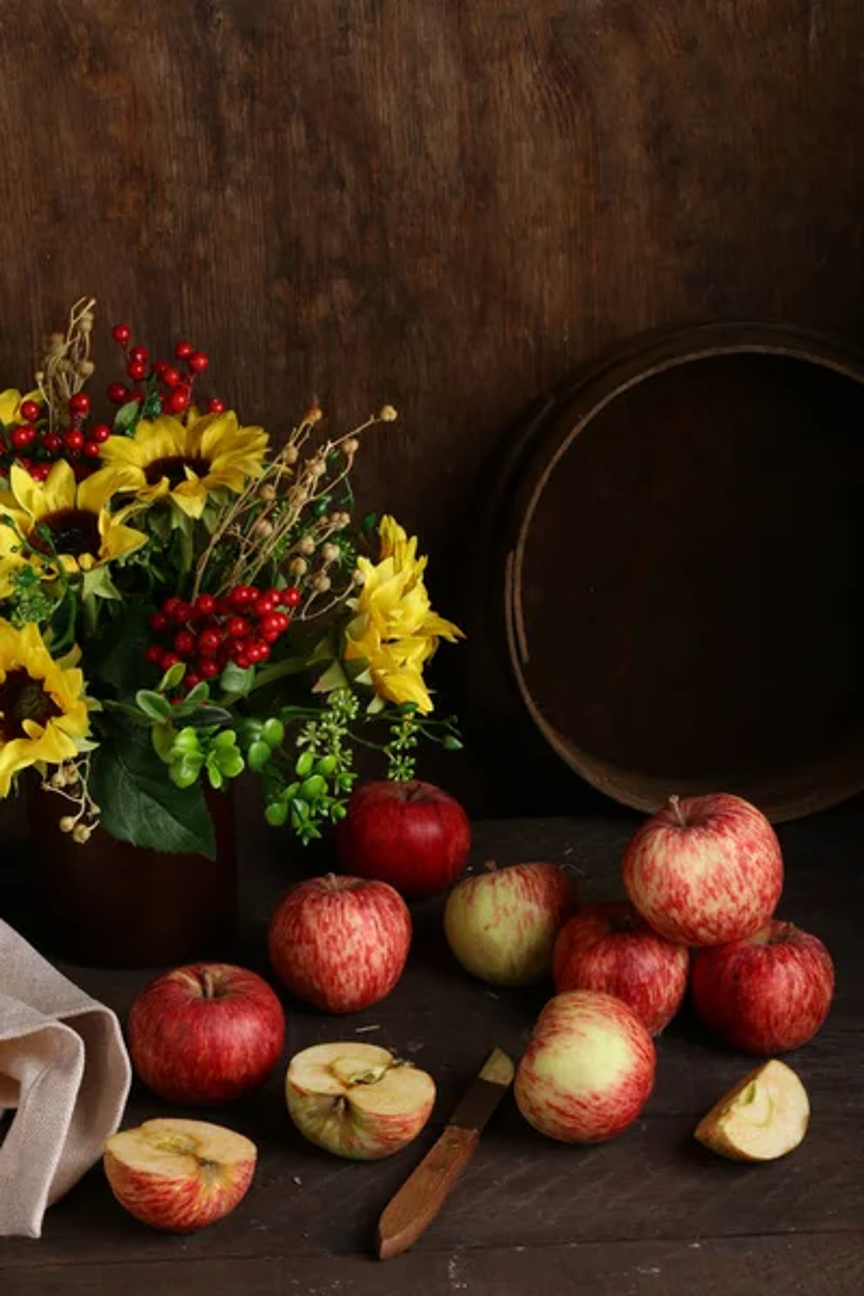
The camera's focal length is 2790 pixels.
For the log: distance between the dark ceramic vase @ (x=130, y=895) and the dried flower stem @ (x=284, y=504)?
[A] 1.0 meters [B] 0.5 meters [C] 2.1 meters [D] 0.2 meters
[D]
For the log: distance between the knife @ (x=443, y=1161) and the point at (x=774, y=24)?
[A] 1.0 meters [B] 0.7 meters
[B]
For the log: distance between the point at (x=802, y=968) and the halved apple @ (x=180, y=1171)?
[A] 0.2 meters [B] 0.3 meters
[B]
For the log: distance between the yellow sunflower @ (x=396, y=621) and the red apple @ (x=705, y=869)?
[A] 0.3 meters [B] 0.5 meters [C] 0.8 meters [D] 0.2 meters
[D]
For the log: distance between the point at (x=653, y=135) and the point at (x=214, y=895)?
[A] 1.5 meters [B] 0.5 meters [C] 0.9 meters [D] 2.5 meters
[B]
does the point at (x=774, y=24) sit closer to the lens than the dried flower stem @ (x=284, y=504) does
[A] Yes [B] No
[B]
